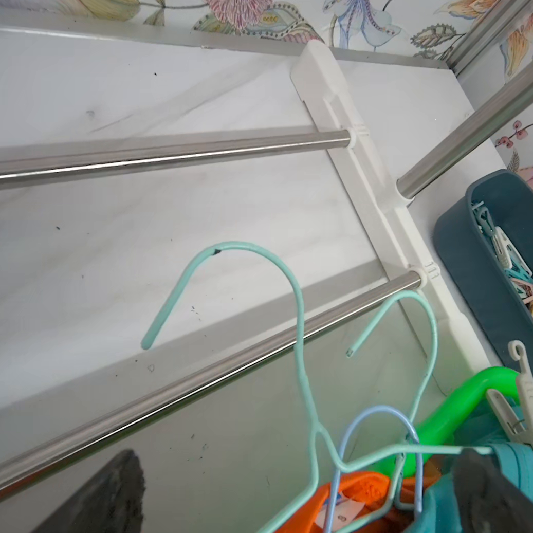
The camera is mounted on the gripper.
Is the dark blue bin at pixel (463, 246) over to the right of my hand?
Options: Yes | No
Yes
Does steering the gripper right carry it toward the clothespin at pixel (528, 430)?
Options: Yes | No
Yes
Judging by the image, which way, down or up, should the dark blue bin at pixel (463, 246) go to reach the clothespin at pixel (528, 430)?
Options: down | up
down
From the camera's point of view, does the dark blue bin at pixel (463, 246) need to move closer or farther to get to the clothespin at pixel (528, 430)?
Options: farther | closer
closer
